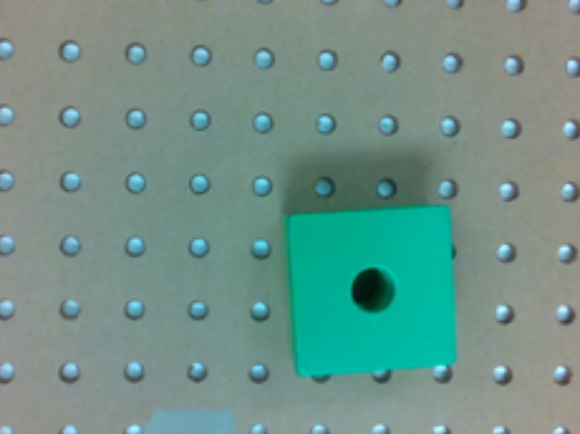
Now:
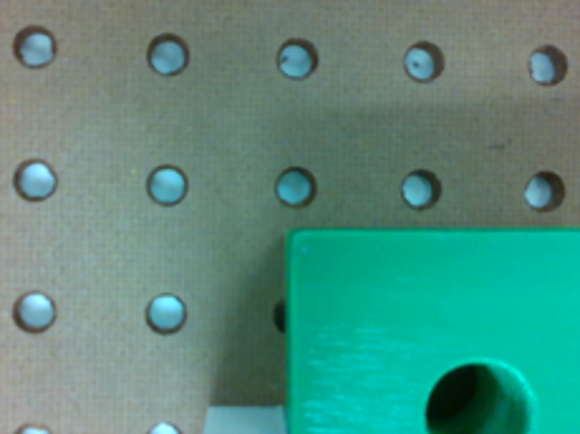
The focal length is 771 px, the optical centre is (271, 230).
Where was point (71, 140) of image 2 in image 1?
[217, 164]
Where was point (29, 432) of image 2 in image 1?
[196, 304]
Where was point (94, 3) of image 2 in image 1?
[228, 99]
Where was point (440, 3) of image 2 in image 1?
[396, 97]
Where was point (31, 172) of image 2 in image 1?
[197, 180]
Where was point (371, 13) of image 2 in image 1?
[362, 102]
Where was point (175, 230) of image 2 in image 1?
[266, 208]
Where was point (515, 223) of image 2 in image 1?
[433, 205]
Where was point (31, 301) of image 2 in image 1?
[197, 242]
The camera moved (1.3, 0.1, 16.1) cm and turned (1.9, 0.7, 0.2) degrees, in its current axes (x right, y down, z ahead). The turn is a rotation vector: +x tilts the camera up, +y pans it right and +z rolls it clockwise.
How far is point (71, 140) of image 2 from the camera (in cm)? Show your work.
In image 1: (217, 164)
Lens distortion: small
Without the rotation = (217, 164) rotated by (-1.9, -0.7, -0.2) degrees = (207, 190)
Shift in x = 207 - 71 = 136 px
Pixels from centre = 207 - 271 = -64 px
Depth = (focal length * move right - pixels from centre * move ahead) / shift = (771 * 1.3 - (-64) * 16.1) / 136 = (1002.3 - (-1030.4)) / 136 = 2032.7 / 136 = 14.9 cm
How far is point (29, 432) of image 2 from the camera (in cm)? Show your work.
In image 1: (196, 304)
Lens distortion: small
Without the rotation = (196, 304) rotated by (-1.9, -0.7, -0.2) degrees = (186, 330)
Shift in x = 186 - 29 = 157 px
Pixels from centre = 186 - 271 = -85 px
Depth = (focal length * move right - pixels from centre * move ahead) / shift = (771 * 1.3 - (-85) * 16.1) / 157 = (1002.3 - (-1368.5)) / 157 = 2370.8 / 157 = 15.1 cm
